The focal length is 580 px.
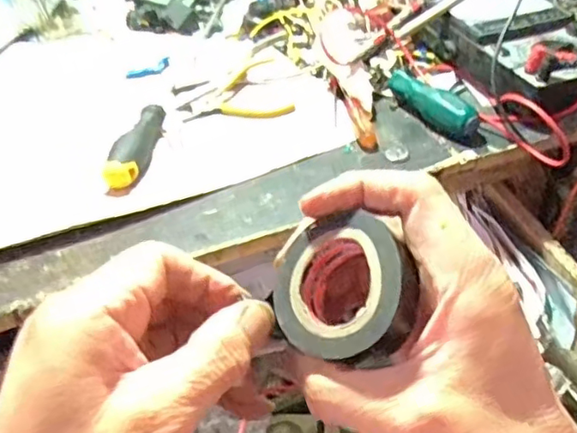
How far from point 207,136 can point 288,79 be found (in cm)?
10.6

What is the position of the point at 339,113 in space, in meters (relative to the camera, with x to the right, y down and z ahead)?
(0.044, -0.090, 0.512)

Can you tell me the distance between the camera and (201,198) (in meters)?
0.451

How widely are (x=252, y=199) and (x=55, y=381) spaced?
10.86 inches

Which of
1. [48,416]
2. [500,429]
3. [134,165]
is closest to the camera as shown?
[48,416]

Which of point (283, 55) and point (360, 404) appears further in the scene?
point (283, 55)

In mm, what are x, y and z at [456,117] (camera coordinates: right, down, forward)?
(136, -80, 470)

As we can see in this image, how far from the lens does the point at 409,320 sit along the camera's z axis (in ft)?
0.740

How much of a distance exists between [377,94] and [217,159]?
0.163 m

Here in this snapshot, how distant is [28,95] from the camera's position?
581mm

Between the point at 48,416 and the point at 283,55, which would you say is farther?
the point at 283,55

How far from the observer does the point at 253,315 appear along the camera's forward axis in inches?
8.94

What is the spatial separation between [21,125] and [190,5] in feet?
0.862

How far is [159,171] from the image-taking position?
18.74 inches

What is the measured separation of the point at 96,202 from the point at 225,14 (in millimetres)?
310

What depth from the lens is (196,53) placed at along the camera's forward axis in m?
0.610

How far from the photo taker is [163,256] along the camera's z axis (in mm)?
224

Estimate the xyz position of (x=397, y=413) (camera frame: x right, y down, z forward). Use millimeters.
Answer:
(38, 69, 203)

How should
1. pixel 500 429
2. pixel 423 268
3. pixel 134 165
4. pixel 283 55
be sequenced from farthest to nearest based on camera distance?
pixel 283 55 → pixel 134 165 → pixel 423 268 → pixel 500 429

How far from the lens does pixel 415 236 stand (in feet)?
0.734

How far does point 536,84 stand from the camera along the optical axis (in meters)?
0.464

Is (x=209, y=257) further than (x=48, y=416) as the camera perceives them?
Yes

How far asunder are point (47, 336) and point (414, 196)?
5.49 inches
